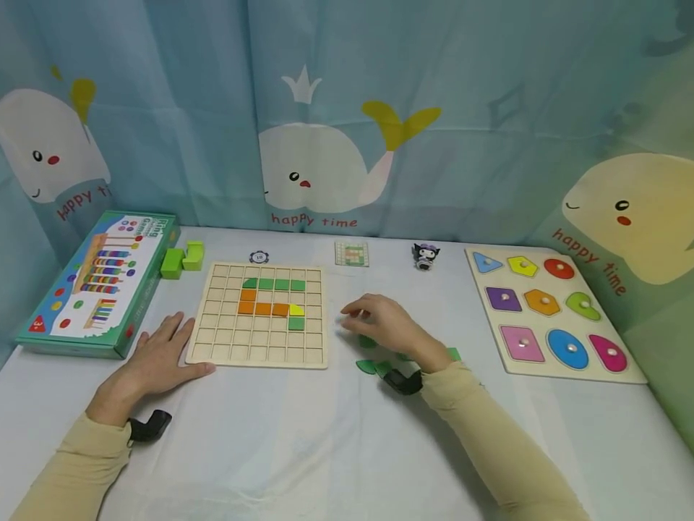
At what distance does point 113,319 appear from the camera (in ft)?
1.58

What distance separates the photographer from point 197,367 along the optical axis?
0.48 m

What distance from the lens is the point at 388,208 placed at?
70.0cm

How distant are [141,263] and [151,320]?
4.48 inches

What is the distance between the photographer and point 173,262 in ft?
1.99

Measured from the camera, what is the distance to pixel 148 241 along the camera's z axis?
1.956ft

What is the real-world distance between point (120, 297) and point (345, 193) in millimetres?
436

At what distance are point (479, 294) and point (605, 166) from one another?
0.31 metres

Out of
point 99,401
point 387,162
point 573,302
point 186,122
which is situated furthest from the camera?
point 573,302

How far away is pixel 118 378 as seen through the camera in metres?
0.39

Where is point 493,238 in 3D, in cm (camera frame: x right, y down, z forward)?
(32.2, -5.4, 81.9)

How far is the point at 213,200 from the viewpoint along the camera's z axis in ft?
2.12

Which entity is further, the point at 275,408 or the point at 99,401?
the point at 275,408

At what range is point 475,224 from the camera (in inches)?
30.42

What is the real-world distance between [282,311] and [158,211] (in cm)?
34.9

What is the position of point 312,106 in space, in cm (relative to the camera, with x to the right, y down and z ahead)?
(-4.9, -24.0, 48.1)

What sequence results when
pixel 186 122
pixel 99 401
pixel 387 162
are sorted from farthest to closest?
1. pixel 387 162
2. pixel 186 122
3. pixel 99 401

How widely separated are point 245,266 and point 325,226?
0.624ft

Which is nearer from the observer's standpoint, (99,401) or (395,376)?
(99,401)

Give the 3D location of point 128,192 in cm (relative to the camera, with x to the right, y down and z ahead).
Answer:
(-42.9, -15.0, 62.5)

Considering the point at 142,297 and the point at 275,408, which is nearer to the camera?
the point at 275,408

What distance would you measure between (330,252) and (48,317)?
498 mm

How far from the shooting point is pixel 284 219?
0.70 meters
